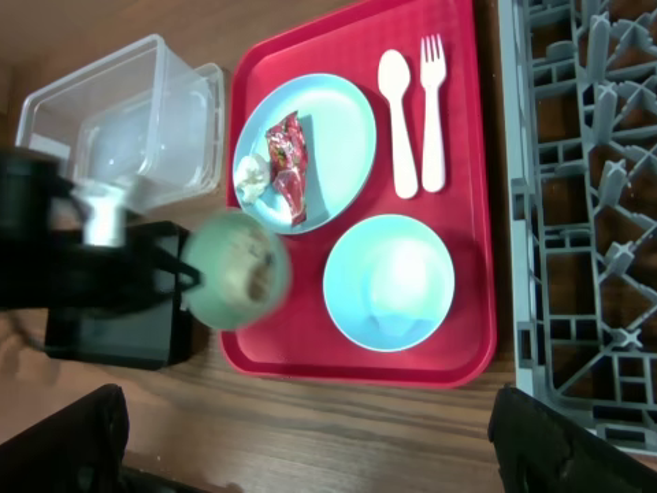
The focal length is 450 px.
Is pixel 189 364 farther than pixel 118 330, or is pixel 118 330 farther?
pixel 118 330

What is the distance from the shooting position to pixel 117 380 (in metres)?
0.600

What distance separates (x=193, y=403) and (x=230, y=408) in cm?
5.7

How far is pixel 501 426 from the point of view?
0.092 metres

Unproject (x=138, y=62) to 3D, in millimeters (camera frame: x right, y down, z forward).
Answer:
(-249, -242, 570)

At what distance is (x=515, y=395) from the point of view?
0.088m

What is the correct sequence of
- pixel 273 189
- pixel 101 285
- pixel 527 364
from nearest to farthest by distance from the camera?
pixel 527 364
pixel 101 285
pixel 273 189

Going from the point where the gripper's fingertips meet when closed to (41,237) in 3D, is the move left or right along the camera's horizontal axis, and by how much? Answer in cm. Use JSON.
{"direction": "left", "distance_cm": 21.4}

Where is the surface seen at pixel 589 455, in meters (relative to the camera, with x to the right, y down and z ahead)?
(0.038, 0.031, 0.066)

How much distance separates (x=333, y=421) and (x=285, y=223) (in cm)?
21.3

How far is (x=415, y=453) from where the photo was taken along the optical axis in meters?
0.399

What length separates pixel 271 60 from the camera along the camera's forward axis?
1.837ft

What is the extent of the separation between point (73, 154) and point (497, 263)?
68.1cm

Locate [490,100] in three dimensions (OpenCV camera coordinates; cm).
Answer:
(15.2, -13.7, 42.2)

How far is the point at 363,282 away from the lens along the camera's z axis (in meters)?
0.441

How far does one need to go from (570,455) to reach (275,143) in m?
0.483

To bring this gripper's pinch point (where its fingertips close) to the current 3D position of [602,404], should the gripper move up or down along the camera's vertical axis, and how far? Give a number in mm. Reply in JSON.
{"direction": "down", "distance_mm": 80}

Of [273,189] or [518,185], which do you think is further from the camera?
[273,189]

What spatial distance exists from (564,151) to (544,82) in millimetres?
68

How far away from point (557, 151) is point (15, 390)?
33.47 inches

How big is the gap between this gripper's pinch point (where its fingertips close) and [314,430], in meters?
0.385

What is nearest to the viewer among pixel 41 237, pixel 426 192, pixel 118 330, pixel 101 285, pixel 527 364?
pixel 527 364

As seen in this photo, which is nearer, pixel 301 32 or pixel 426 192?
pixel 426 192

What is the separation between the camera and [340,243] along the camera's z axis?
41.6cm

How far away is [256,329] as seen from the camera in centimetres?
50.0

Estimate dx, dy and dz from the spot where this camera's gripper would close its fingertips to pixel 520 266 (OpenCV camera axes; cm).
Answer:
(12.9, -2.2, 19.7)

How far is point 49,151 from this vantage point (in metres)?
0.686
